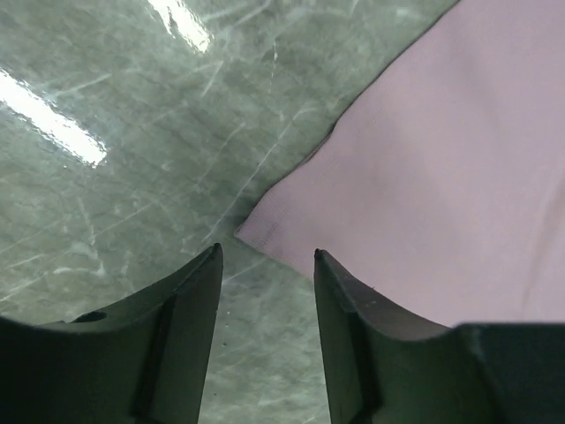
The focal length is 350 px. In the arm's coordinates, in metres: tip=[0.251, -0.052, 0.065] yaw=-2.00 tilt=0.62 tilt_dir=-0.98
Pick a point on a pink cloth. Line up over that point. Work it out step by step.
Pink cloth: at (433, 192)
Spot straight below the gripper: (236, 211)
Gap right in the picture ≈ 0.139 m
Gap up in the picture ≈ -0.001 m
Picture right, in the arm's axes = (cos(yaw), sin(yaw)) = (cos(-2.00), sin(-2.00)) = (-0.416, -0.909)
Picture up, in the arm's axes = (-sin(yaw), cos(yaw)) = (0.909, -0.416)
Move = gap right × picture right + gap up × picture up = 0.139 × (-0.416, -0.909) + (-0.001) × (0.909, -0.416) = (-0.059, -0.126) m
Goal = tip + move = (0.251, -0.052) + (-0.059, -0.126) = (0.192, -0.178) m
Distance to move = √((-0.059)² + (-0.126)²) = 0.139 m
Lined up to begin with (within 0.02 m)? 0.139 ≥ 0.02, so no
